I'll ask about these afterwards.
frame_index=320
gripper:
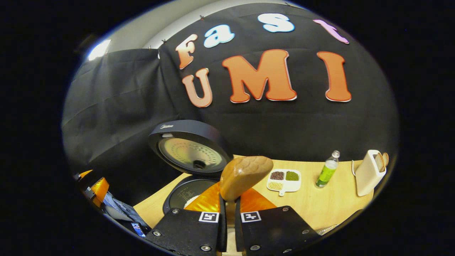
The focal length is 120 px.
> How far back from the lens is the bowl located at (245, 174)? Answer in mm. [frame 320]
78 millimetres, roughly.
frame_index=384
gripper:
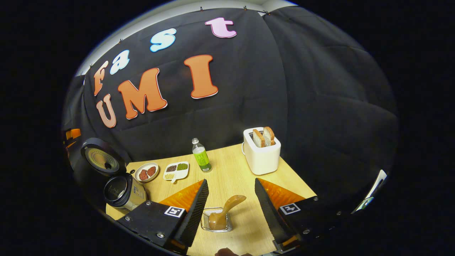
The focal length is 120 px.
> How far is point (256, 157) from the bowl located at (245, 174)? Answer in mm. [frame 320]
That's roughly 19 millimetres.
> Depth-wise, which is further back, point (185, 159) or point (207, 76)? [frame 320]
The more distant is point (207, 76).
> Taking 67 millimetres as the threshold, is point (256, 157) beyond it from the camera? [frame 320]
yes
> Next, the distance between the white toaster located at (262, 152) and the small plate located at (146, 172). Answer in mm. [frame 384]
Somewhere around 722 millimetres.
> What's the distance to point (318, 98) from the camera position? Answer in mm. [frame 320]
Close to 419 millimetres.
